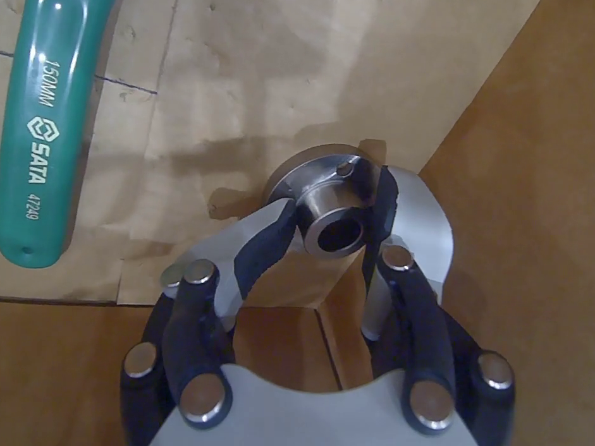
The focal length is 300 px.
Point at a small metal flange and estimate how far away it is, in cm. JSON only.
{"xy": [331, 182], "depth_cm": 12.0}
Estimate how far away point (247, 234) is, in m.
0.099
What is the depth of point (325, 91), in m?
0.103
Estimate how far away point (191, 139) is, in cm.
10.2
